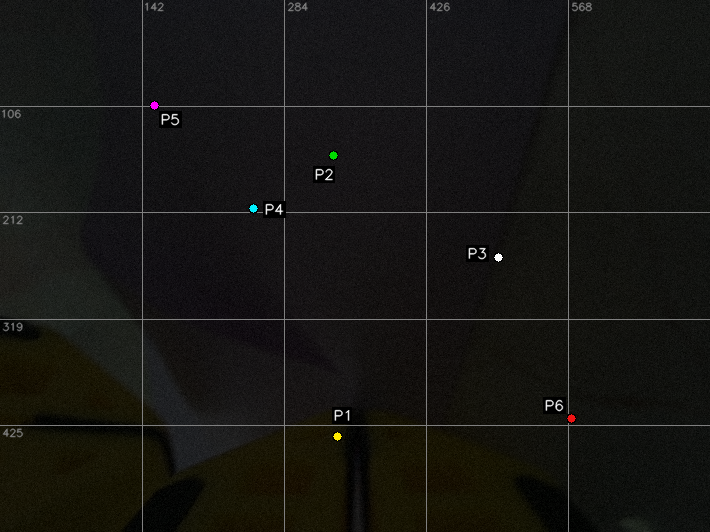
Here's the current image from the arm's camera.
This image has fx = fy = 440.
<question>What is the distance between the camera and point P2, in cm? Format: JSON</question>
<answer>{"result_cm": 7.3}</answer>
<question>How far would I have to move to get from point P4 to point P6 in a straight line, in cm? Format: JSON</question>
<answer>{"result_cm": 6.8}</answer>
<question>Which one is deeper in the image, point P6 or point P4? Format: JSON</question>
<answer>{"result": "point P4"}</answer>
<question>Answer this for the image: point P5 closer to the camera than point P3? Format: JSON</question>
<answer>{"result": false}</answer>
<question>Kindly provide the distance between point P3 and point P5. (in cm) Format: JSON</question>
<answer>{"result_cm": 7.9}</answer>
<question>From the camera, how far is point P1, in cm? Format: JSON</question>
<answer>{"result_cm": 7.6}</answer>
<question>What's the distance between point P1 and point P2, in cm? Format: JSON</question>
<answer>{"result_cm": 4.8}</answer>
